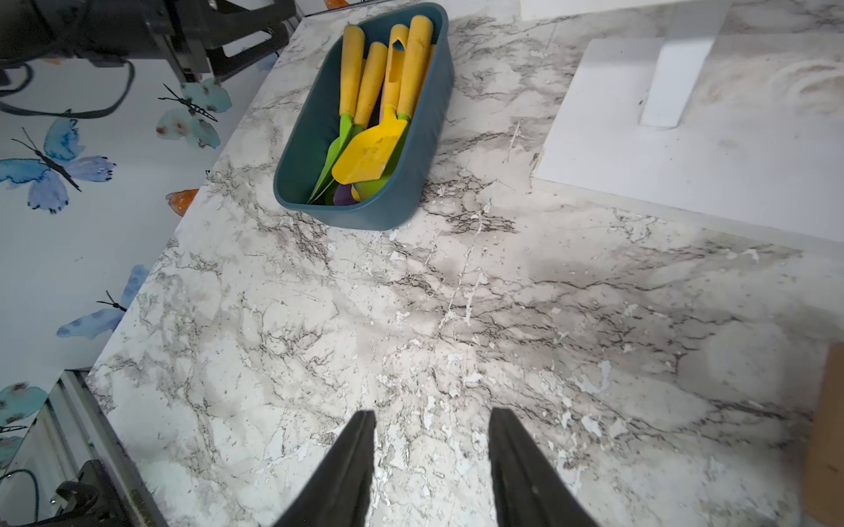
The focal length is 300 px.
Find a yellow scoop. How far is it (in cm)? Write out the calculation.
Pixel: (361, 163)
Opposite edges: (351, 183), (432, 29)
Span in the image = sqrt((432 - 351)^2 + (183 - 29)^2) = 174 px
Physical span ≈ 18.6 cm
Distance = focal length * physical span / span in the image = 300 * 18.6 / 174 = 32.1 cm
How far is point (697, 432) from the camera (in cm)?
17.5
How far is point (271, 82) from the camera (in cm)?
54.7
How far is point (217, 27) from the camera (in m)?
0.200
